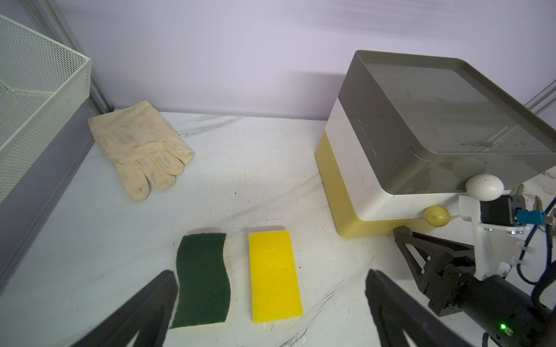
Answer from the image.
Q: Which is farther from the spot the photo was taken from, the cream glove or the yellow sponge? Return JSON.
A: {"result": "cream glove"}
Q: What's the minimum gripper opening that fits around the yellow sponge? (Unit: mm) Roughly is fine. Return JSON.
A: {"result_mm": 67}
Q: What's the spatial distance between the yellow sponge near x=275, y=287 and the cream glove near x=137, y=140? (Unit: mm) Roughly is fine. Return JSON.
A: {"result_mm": 386}
